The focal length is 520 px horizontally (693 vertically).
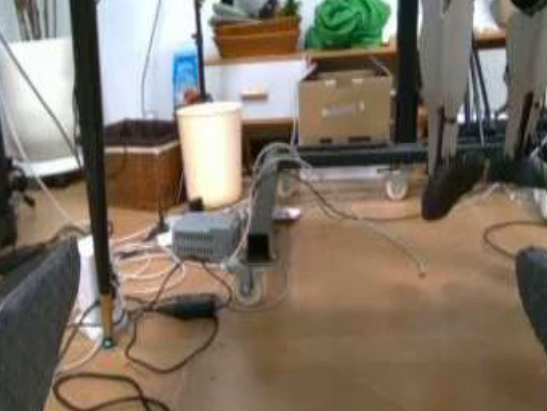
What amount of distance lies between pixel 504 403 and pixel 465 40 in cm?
54.7

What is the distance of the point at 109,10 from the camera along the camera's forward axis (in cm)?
261.6

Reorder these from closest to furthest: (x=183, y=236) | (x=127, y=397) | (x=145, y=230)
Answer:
(x=127, y=397), (x=183, y=236), (x=145, y=230)

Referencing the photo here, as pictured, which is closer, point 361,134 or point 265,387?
point 265,387

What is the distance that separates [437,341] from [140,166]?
124.0 cm

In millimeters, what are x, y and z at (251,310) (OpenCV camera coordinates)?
(-52, 189, 1231)

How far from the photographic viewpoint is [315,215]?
1.797m

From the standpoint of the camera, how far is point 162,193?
76.31 inches

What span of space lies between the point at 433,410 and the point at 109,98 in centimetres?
222.4

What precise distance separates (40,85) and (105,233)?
4.795 ft

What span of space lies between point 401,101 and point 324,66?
516 millimetres

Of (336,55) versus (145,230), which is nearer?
(145,230)

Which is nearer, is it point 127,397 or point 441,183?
point 127,397

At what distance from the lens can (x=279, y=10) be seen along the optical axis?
2.351 m

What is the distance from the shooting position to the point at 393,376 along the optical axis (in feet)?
3.199

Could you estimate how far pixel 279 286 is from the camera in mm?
1328

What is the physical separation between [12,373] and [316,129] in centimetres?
206.9

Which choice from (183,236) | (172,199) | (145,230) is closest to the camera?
(183,236)

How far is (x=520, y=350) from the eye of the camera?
1.026 meters

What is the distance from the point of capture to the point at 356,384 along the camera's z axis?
96.0 centimetres

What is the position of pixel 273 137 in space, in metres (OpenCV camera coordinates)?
(0.001, -0.232, 2.421)

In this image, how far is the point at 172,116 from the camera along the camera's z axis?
268.5 centimetres

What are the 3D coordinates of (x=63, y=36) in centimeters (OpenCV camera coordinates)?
(-106.6, -64.2, 262.3)
